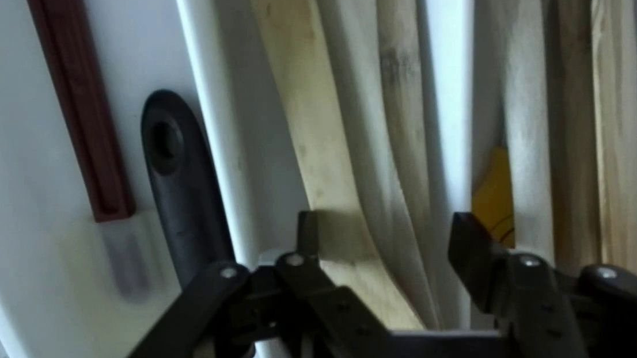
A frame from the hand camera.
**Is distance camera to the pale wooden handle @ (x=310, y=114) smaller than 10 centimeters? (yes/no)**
no

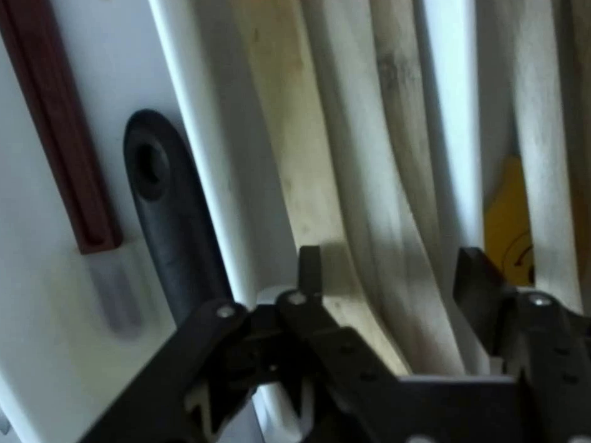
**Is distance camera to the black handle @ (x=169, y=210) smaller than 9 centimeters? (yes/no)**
no

